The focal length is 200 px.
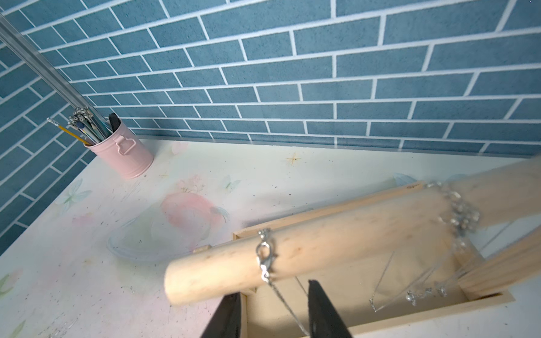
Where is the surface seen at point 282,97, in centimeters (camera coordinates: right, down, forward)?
(2.5, -13.4, 42.0)

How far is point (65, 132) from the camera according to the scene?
2.058 feet

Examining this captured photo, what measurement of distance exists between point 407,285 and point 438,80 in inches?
11.01

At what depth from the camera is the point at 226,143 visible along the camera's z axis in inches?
21.45

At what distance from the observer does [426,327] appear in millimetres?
241

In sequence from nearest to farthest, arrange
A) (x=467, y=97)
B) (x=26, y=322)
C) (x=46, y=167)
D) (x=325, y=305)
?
(x=325, y=305) → (x=467, y=97) → (x=26, y=322) → (x=46, y=167)

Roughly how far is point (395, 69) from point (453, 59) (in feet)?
0.23

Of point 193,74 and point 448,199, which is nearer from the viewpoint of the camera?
point 448,199

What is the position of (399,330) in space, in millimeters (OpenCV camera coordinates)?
(155, 182, 245)

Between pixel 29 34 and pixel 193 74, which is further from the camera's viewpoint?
pixel 29 34

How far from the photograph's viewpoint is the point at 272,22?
1.059ft

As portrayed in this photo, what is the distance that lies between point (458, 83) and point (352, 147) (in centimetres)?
18.7

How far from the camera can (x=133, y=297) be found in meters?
0.35

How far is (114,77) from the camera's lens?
526mm

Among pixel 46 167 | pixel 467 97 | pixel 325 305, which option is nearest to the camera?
pixel 325 305

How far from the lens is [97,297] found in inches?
14.35

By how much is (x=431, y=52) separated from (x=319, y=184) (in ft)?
0.81

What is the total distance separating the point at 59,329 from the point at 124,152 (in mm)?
330

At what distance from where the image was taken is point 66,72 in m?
0.57

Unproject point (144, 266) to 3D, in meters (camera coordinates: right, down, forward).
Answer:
(-0.238, 0.171, 0.379)

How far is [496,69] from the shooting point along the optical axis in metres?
0.28

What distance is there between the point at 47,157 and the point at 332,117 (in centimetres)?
80.3

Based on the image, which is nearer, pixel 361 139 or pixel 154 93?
pixel 361 139
